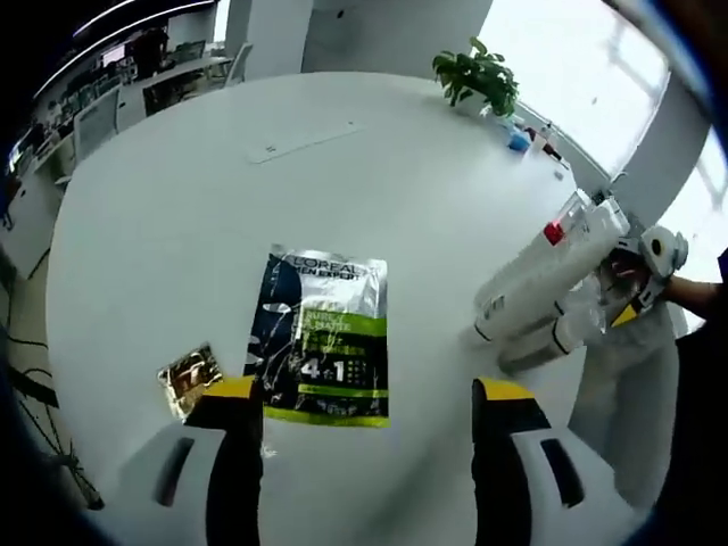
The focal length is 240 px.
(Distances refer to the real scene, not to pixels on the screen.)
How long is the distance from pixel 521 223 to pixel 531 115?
209.5 cm

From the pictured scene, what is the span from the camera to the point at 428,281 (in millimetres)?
252

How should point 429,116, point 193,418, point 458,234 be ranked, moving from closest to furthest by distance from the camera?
point 193,418, point 458,234, point 429,116

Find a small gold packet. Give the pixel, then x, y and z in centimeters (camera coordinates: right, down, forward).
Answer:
(189, 378), at (-15.0, 8.8, 14.5)

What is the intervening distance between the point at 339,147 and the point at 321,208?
0.165 metres

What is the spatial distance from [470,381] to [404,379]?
69 mm

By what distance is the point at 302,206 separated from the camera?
273 mm

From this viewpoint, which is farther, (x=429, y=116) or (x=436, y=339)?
(x=429, y=116)

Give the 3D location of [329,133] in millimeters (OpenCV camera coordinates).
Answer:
(-73, -260, 392)

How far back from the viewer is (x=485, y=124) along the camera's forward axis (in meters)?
0.760

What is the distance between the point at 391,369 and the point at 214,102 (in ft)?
2.465

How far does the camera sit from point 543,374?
0.217 m

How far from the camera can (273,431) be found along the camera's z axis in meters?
0.144

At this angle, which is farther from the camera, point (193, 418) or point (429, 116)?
point (429, 116)

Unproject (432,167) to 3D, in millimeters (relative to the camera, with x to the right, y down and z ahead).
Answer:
(116, -190, 396)

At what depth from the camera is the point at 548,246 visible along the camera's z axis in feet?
0.503

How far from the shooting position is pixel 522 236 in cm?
35.5

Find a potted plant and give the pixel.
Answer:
(478, 77)

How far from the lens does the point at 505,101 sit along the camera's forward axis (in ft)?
2.098
